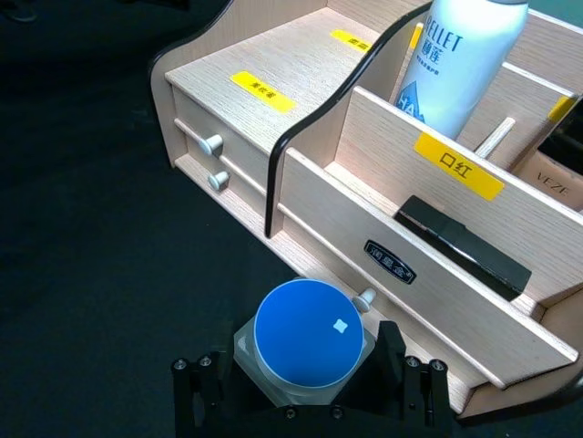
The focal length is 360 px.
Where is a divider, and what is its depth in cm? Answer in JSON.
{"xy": [501, 341], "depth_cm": 16.1}
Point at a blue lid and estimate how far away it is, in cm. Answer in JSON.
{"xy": [308, 326], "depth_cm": 17.4}
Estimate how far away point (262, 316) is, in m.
0.18
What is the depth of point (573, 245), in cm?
17.0
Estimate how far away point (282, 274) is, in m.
0.25
